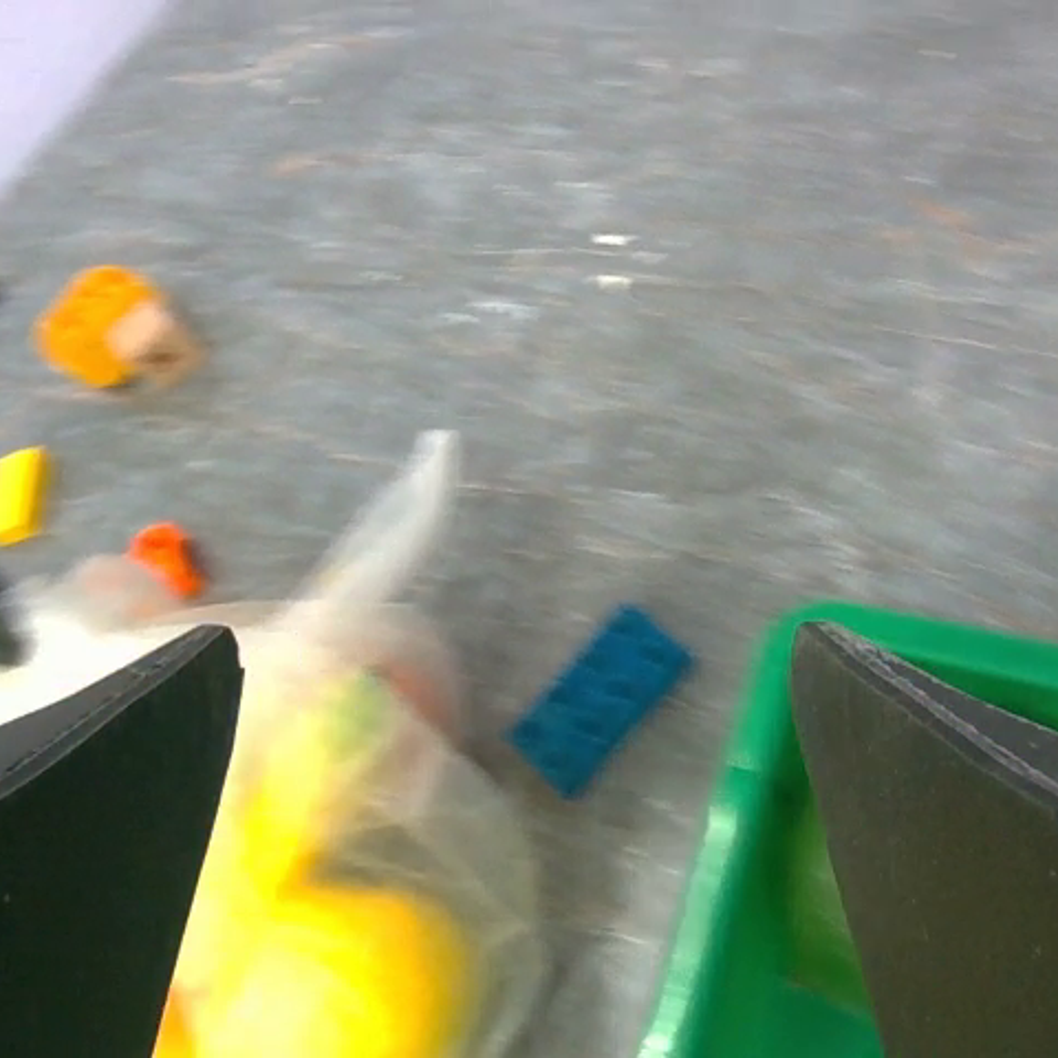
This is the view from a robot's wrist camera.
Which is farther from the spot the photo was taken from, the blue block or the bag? The blue block.
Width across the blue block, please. The blue block: about 0.033 m.
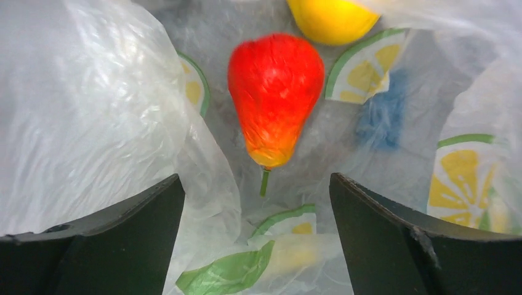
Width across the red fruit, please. The red fruit: about 0.056 m.
